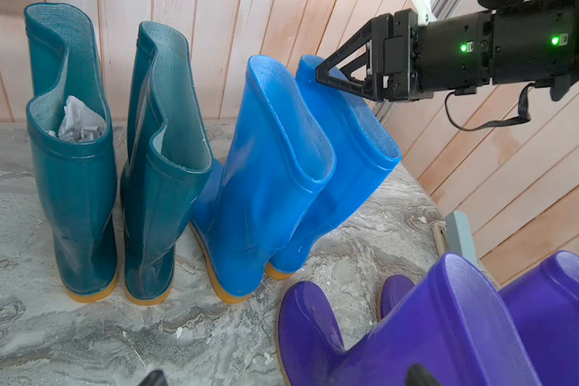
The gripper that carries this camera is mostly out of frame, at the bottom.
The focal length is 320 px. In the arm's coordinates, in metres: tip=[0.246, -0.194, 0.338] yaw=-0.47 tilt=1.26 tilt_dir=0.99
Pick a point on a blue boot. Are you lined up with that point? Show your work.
Blue boot: pixel (258, 196)
Going straight down, the gripper lands: below the picture
Offset right in the picture ≈ 0.013 m
Offset up in the picture ≈ 0.191 m
Picture right, in the arm's axes = (cos(yaw), sin(yaw)) = (cos(-0.47), sin(-0.47)) = (0.892, -0.453)
Picture up, in the arm's axes = (-sin(yaw), cos(yaw)) = (0.453, 0.892)
Move = offset right × picture right + offset up × picture up = 0.013 × (0.892, -0.453) + 0.191 × (0.453, 0.892) = (0.098, 0.164) m
Goal = tip + move = (0.246, -0.194) + (0.098, 0.164) = (0.344, -0.030) m
Distance to move = √(0.098² + 0.164²) = 0.191 m
Lined up (within 0.02 m)? 0.191 ≥ 0.02, so no
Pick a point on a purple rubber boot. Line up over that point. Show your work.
Purple rubber boot: pixel (450, 330)
Going straight down, the gripper lands: below the picture
Offset right in the picture ≈ 0.138 m
Offset up in the picture ≈ 0.060 m
Picture right, in the arm's axes = (cos(yaw), sin(yaw)) = (cos(-0.47), sin(-0.47)) = (0.892, -0.453)
Picture up, in the arm's axes = (-sin(yaw), cos(yaw)) = (0.453, 0.892)
Move = offset right × picture right + offset up × picture up = 0.138 × (0.892, -0.453) + 0.060 × (0.453, 0.892) = (0.150, -0.009) m
Goal = tip + move = (0.246, -0.194) + (0.150, -0.009) = (0.396, -0.203) m
Distance to move = √(0.150² + (-0.009)²) = 0.150 m
Already lined up (within 0.02 m)? 0.150 ≥ 0.02, so no
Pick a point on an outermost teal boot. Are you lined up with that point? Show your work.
Outermost teal boot: pixel (75, 168)
Going straight down, the gripper lands: below the picture
Offset right in the picture ≈ -0.121 m
Offset up in the picture ≈ 0.132 m
Picture right, in the arm's axes = (cos(yaw), sin(yaw)) = (cos(-0.47), sin(-0.47)) = (0.892, -0.453)
Picture up, in the arm's axes = (-sin(yaw), cos(yaw)) = (0.453, 0.892)
Move = offset right × picture right + offset up × picture up = -0.121 × (0.892, -0.453) + 0.132 × (0.453, 0.892) = (-0.048, 0.173) m
Goal = tip + move = (0.246, -0.194) + (-0.048, 0.173) = (0.198, -0.021) m
Distance to move = √((-0.048)² + 0.173²) = 0.180 m
Lined up (within 0.02 m)? 0.180 ≥ 0.02, so no
